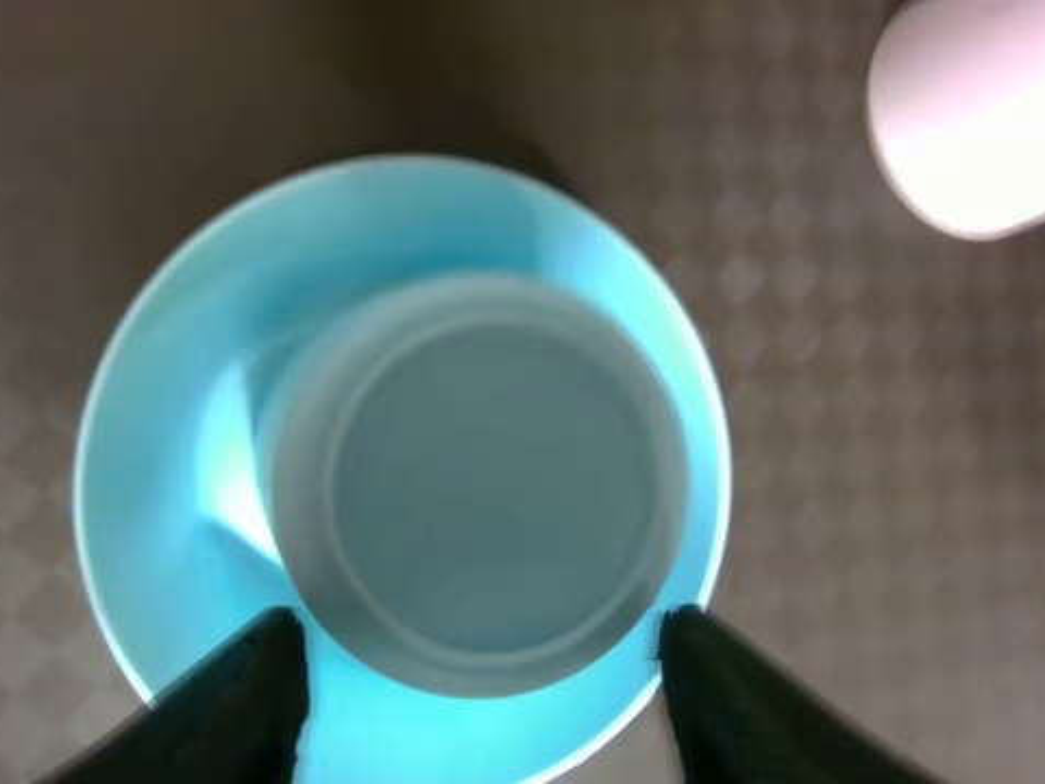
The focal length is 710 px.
1. Does a 11 cm opening suffice to grasp the small pale-blue cup @ (484, 491) across its width?
A) Yes
B) No
A)
2. What is the Euclidean distance between the small light-blue bowl @ (160, 480) and the small pale-blue cup @ (484, 491)?
A) 8 cm
B) 6 cm
A)
